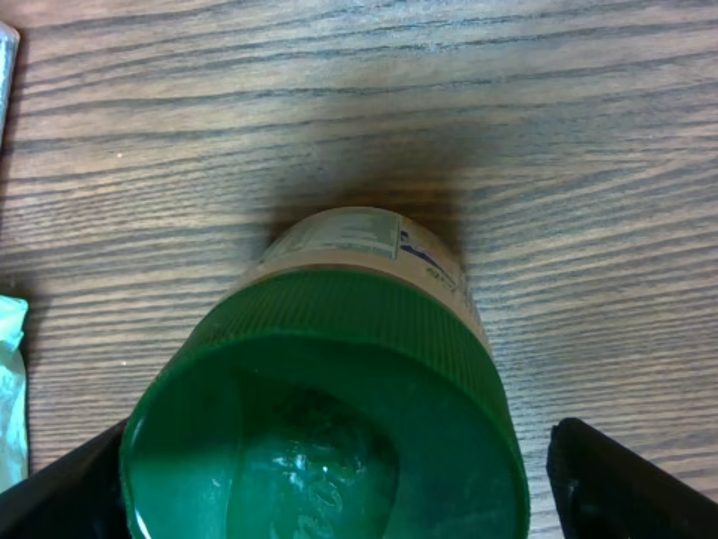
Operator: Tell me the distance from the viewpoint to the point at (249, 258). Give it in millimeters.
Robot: 153 millimeters
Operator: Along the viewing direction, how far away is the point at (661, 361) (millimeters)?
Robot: 152 millimeters
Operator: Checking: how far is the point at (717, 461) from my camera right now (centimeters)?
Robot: 16.1 centimeters
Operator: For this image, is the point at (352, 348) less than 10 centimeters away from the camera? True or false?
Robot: true
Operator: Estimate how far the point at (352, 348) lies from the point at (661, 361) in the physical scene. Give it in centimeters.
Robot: 13.2 centimeters
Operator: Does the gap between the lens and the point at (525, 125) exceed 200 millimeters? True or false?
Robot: false
